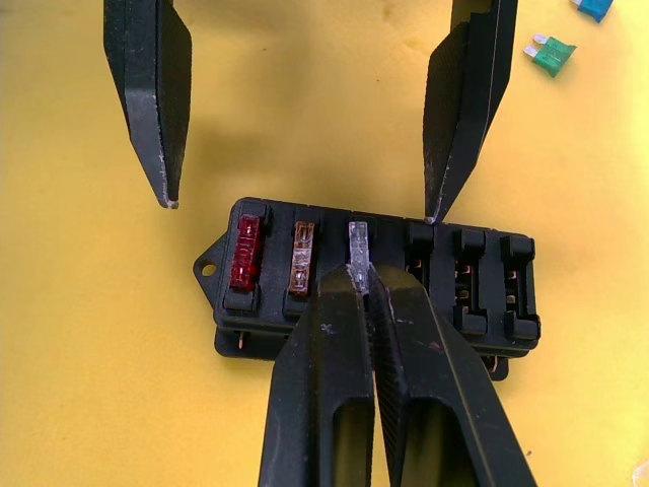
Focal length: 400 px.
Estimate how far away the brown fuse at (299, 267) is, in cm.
11.9
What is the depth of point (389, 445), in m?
0.067
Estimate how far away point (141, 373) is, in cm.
12.2
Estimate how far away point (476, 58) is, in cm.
10.4
